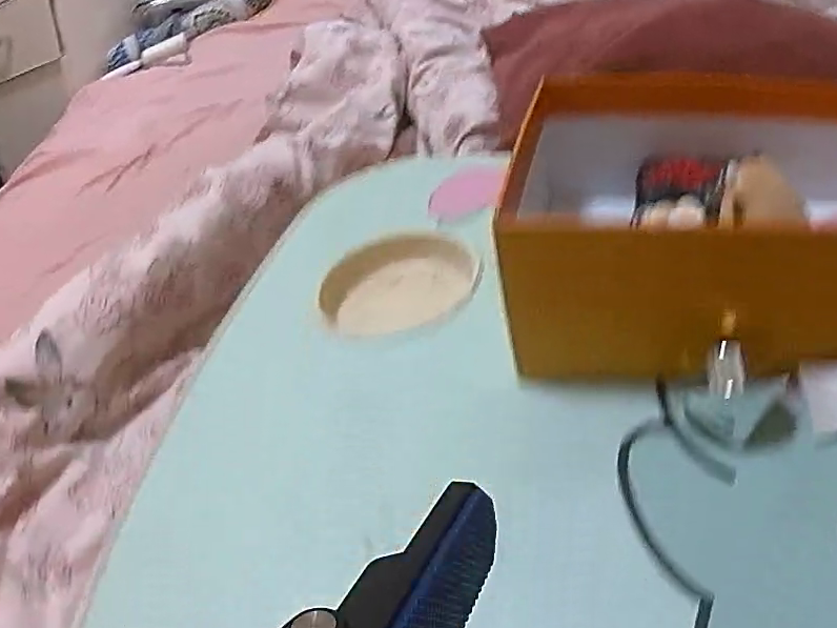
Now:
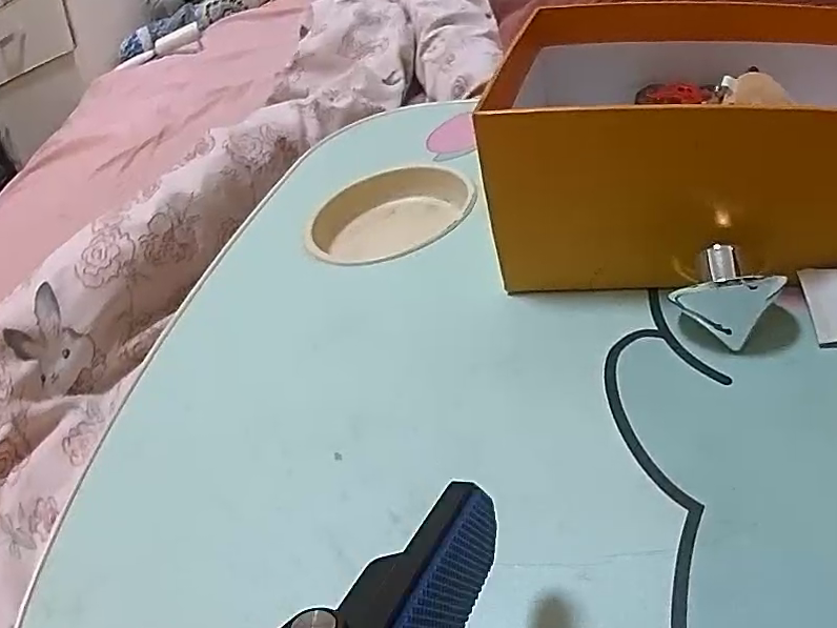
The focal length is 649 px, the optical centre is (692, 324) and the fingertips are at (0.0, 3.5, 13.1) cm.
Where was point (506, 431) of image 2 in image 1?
[527, 523]
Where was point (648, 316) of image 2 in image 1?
[656, 405]
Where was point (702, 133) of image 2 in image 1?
[713, 251]
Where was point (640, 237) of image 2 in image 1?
[650, 336]
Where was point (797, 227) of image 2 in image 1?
[798, 326]
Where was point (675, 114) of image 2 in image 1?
[688, 234]
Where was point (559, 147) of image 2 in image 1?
[576, 261]
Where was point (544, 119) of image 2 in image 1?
[562, 236]
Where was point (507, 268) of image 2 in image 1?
[520, 358]
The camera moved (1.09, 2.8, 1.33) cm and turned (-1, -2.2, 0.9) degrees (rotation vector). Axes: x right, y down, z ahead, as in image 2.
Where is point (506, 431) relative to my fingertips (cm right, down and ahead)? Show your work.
In image 1: (527, 523)
Lens distortion: too large to triangulate
Depth ≈ 17.4 cm
Right of the camera ≈ -5.2 cm
Down from the camera ≈ 3.0 cm
Offset = (right, down, depth) - fingertips = (-5.2, 3.0, 17.4) - (0.0, 3.5, 13.1) = (-5.2, -0.5, 4.3) cm
Between the fingers? no
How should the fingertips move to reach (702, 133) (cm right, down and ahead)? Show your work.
In image 1: (713, 251)
Lens distortion: small
Corrected for the turn = (713, 251) rotated by (1, 2.2, -0.9) degrees = (737, 239)
Shift in y = 239 - 133 = 106 px
Pixels from centre = 239 - 324 = -85 px
Depth = (focal length · move down - pixels from centre · move ahead) / shift = (649 · 2.8 - (-85) · 1.33) / 106 = (1817.2 - (-113.05)) / 106 = 1930.25 / 106 = 18.2 cm
Right of the camera = (x - centre x) · depth / focal length = (702 - 692) · 18.2 / 649 = 0.3 cm
Down from the camera = (y - centre y) · depth / focal length = (133 - 324) · 18.2 / 649 = -5.4 cm
Offset = (right, down, depth) - fingertips = (0.3, -5.4, 18.2) - (0.0, 3.5, 13.1) = (0.3, -8.9, 5.1) cm
Between the fingers? no
